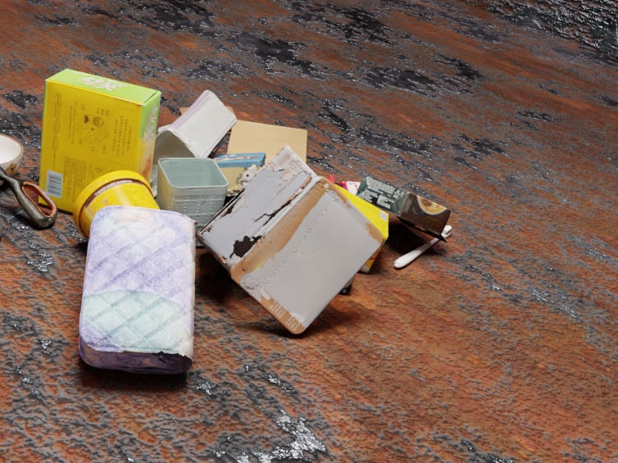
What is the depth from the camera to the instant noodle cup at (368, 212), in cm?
114.4
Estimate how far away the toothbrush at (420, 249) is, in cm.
121.6
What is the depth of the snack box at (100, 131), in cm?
112.7
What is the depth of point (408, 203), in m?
1.183
